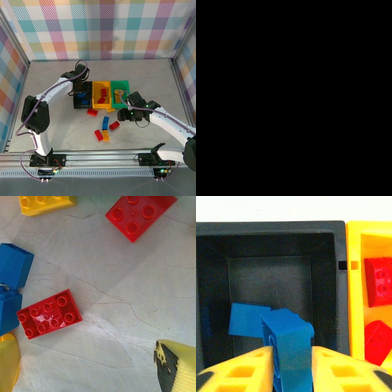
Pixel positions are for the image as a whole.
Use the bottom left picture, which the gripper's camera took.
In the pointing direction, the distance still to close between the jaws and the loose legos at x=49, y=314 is 7 centimeters.
